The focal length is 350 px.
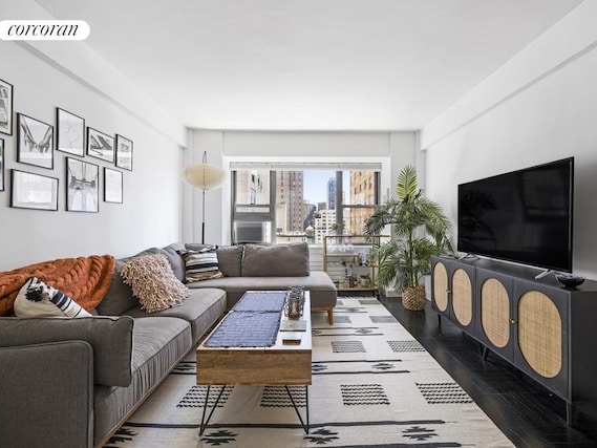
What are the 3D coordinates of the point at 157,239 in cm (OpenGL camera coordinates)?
(-171, -19, -433)

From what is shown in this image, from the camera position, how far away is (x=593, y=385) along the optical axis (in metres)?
1.77

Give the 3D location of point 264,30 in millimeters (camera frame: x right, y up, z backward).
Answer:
(-239, 1393, -2527)

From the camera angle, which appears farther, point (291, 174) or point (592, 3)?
point (291, 174)

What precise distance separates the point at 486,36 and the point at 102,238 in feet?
11.5

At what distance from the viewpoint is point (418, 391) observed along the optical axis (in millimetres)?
2230

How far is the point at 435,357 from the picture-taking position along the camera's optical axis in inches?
110

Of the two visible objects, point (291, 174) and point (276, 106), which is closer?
point (276, 106)

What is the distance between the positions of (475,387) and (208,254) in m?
2.96

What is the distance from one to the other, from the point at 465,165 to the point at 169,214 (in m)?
3.72

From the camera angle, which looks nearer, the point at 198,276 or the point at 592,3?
the point at 592,3

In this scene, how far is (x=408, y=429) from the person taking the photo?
183cm

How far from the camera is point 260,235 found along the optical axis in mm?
5794

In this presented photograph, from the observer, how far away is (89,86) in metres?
2.88

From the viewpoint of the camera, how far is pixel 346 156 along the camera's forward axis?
5.20m

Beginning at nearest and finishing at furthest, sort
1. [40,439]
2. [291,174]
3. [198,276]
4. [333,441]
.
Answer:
[40,439]
[333,441]
[198,276]
[291,174]

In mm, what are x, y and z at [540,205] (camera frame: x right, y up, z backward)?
(1613, 126, -2260)

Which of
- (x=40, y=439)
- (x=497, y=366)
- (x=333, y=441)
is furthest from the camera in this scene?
(x=497, y=366)

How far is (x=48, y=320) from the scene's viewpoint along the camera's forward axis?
1618mm

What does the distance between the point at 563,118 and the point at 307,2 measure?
1.92 m

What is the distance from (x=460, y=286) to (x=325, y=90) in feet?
7.58

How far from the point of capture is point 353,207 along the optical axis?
19.1 feet

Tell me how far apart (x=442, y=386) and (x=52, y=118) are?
3.25 metres
